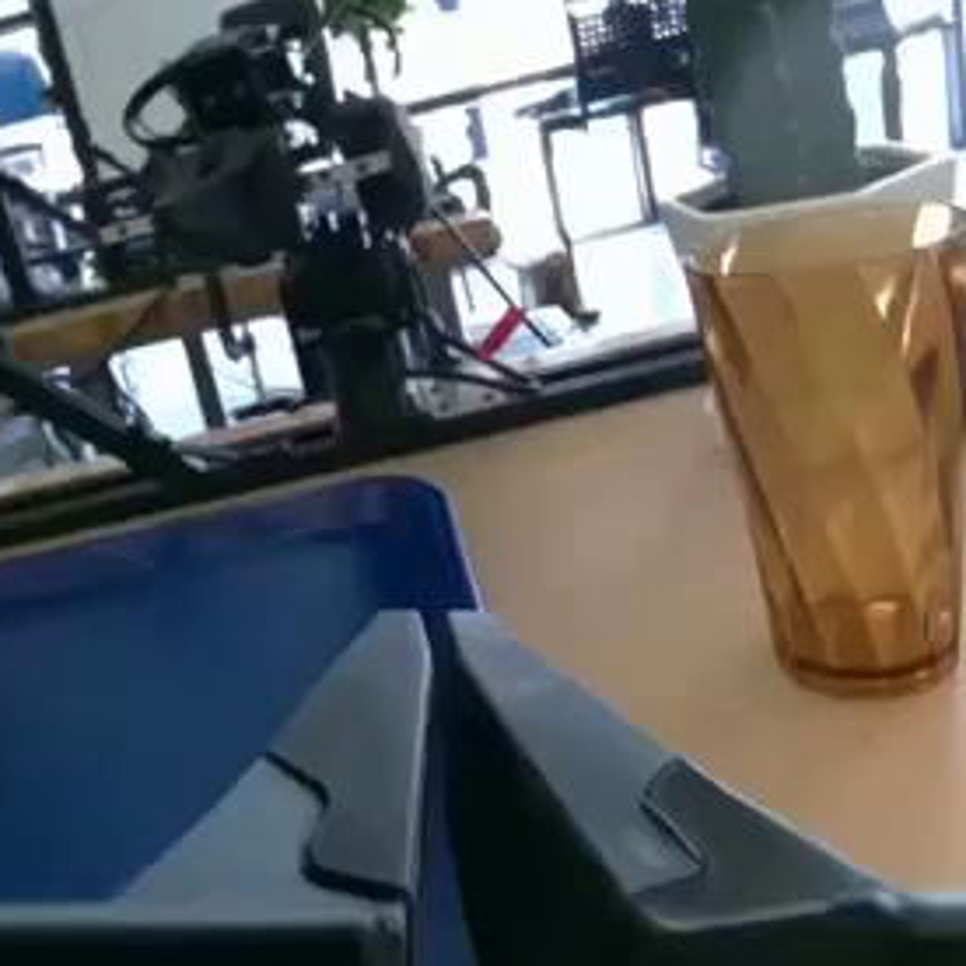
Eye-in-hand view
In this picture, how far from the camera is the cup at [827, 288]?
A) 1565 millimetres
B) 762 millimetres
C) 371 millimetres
C
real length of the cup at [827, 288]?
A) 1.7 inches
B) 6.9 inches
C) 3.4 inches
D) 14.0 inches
B
